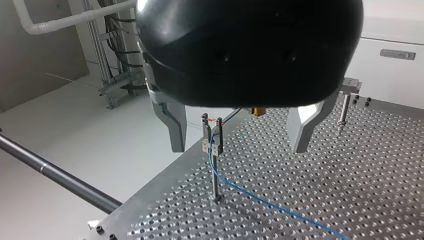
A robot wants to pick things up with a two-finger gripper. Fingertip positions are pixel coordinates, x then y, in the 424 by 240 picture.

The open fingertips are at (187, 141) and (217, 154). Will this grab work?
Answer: No

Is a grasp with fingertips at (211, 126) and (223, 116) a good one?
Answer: No

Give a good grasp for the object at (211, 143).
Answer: [[199, 127], [226, 140]]

